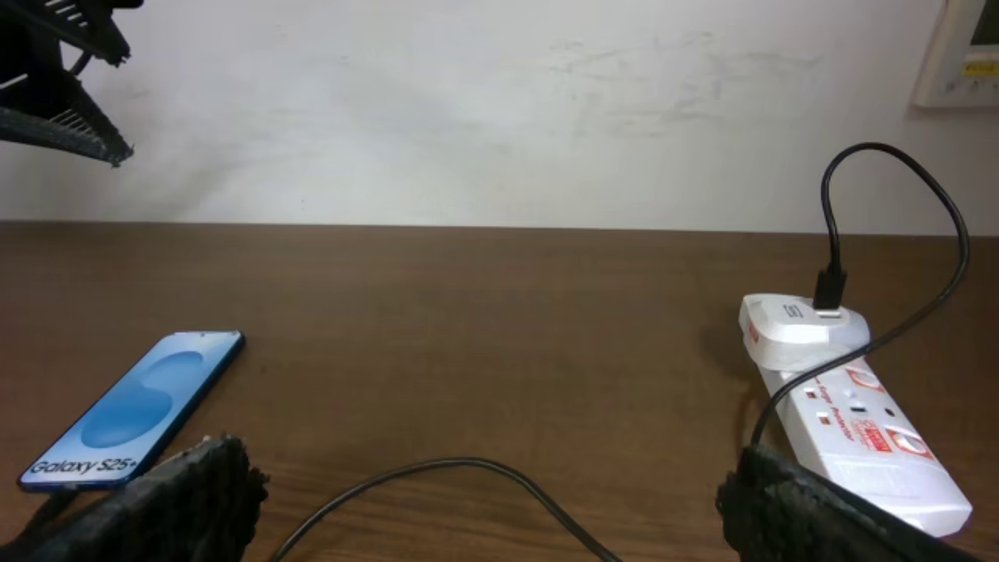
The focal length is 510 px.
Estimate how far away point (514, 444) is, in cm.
32.5
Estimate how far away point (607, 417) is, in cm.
34.2
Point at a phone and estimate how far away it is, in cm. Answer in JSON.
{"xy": [113, 444], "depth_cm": 32.6}
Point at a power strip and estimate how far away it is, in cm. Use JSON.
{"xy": [859, 444], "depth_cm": 27.8}
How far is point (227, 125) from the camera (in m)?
0.620
